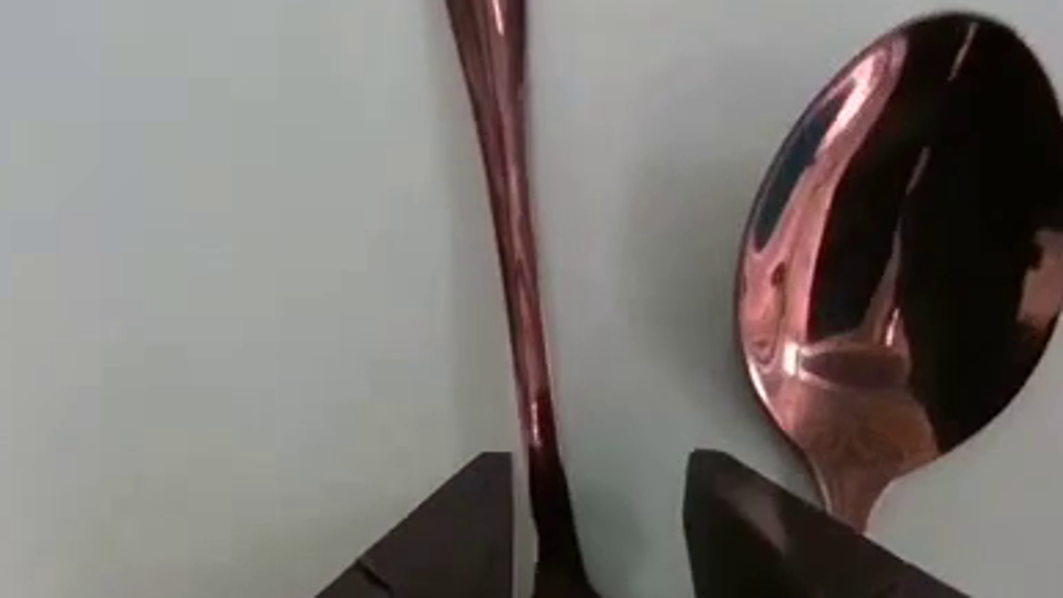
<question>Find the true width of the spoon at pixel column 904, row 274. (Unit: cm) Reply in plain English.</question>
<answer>I'd estimate 4.6cm.</answer>
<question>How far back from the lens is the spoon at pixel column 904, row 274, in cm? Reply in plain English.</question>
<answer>About 10.4cm from the camera.</answer>
